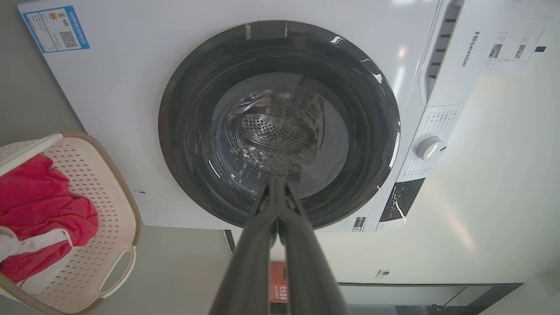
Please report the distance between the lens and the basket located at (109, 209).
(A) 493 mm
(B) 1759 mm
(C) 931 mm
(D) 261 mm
A
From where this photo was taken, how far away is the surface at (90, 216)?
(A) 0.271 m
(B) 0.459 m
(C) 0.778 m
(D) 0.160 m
B
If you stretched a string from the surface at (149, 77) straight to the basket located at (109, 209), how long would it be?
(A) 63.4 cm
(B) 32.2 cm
B
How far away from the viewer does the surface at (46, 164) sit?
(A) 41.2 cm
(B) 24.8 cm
A
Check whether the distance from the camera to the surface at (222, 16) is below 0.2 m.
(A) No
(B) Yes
A
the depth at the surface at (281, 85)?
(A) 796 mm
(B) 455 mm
B
